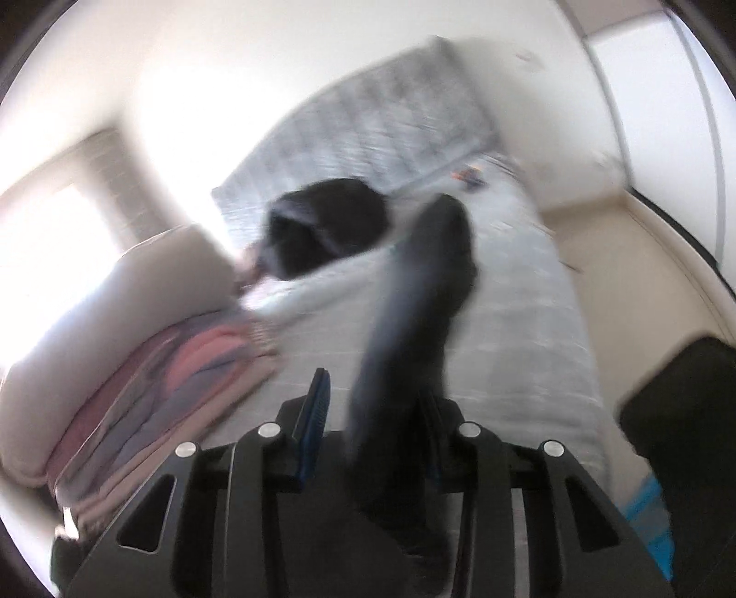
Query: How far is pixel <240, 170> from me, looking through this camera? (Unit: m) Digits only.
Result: 1.569
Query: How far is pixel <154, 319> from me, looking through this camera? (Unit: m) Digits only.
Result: 0.500
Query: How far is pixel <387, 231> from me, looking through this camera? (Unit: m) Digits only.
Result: 1.012
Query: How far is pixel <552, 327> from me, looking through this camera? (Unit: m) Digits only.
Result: 0.317
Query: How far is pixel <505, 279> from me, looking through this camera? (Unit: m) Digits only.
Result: 0.443
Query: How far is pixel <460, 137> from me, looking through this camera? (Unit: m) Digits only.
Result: 1.114
